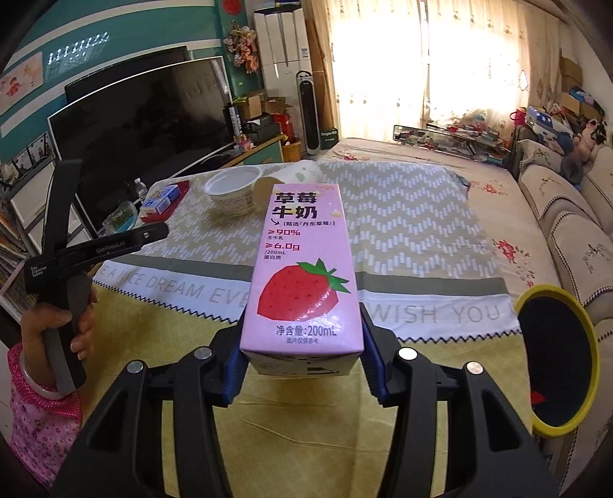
Along the optical axis, what's the offset from pixel (336, 173) to pixel (383, 118)?
About 189.5 cm
Along the optical axis, what's the offset from pixel (443, 286) to pixel (197, 229)?
About 12.9 cm
Along the optical axis, what's the offset from pixel (320, 227) to pixel (159, 174)?
About 127.7 cm
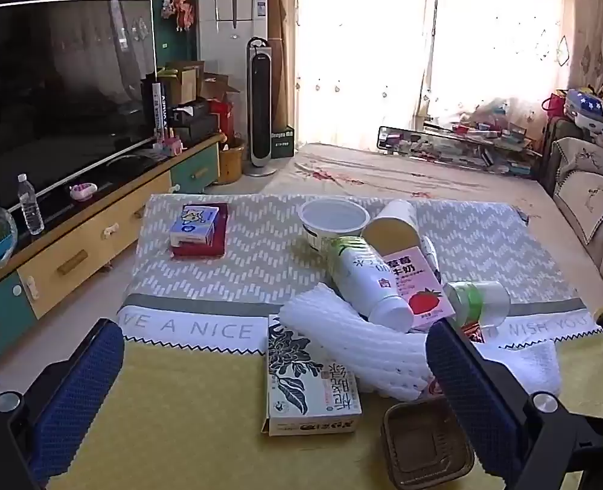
Along the optical axis, what's the offset from pixel (381, 447) to pixel (46, 310)?
About 89.3 cm
Along the optical axis, what's the offset from pixel (317, 397) to pixel (541, 61)?
About 191.8 cm
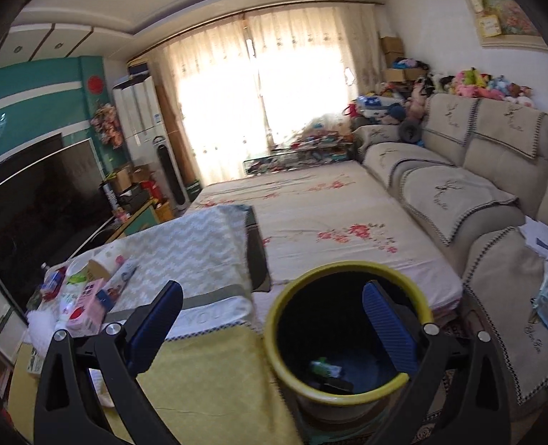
Along the optical axis, what's the offset from pixel (275, 398) to pixel (336, 48)?
About 181.7 cm
